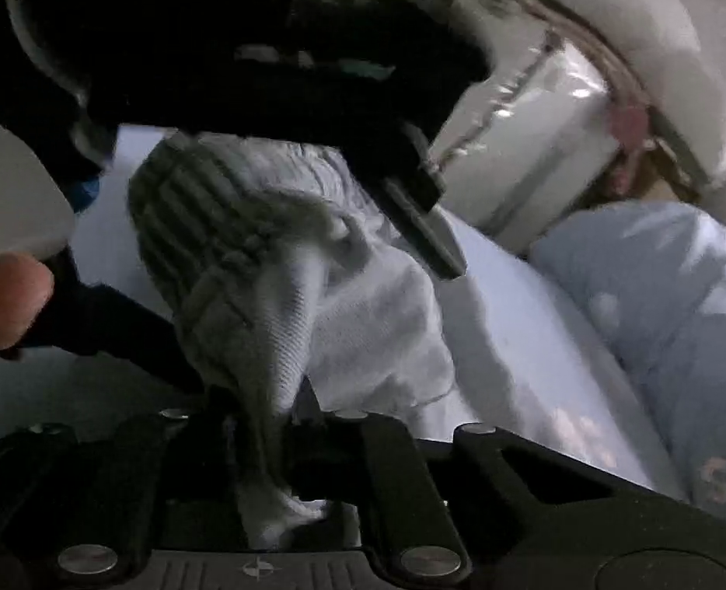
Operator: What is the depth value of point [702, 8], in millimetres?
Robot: It's 1254 mm away.
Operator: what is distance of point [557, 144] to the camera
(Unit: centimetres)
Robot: Estimated at 94.8 cm.
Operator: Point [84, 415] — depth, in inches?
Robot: Around 7.6 in.
